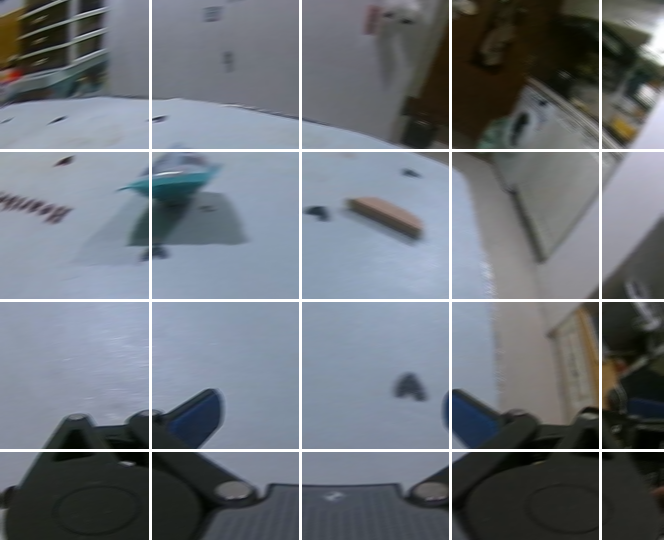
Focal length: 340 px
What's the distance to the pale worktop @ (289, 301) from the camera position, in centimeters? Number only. 28.1
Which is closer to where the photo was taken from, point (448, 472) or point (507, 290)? point (448, 472)
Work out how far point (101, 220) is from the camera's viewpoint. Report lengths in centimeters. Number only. 29.9
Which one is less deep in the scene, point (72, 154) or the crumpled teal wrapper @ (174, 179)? crumpled teal wrapper @ (174, 179)
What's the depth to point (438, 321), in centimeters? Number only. 30.2
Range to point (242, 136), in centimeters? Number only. 46.2
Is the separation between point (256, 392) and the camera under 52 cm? yes
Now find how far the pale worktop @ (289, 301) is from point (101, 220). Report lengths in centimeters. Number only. 23.0
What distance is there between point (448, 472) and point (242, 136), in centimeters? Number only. 49.6
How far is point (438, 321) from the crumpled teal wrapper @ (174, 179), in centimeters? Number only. 28.0
